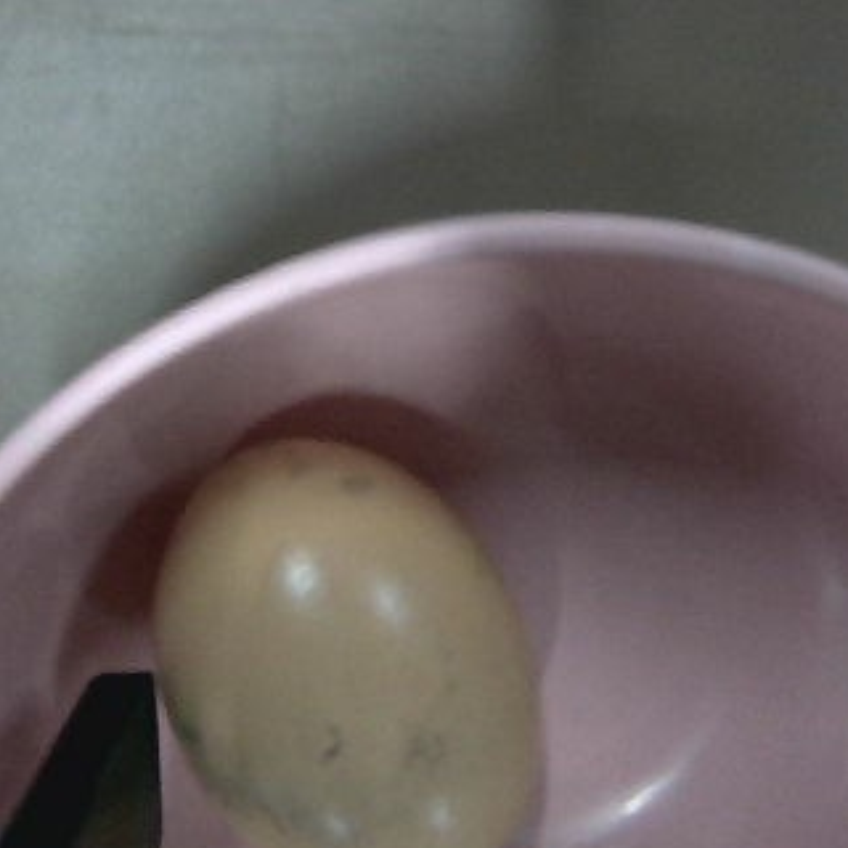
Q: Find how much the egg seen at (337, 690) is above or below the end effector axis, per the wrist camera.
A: 1.2 cm up
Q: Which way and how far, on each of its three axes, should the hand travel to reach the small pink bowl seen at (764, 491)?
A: 3.1 cm right / 2.8 cm up / 0.1 cm back
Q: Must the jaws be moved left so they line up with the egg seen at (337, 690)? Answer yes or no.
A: Yes
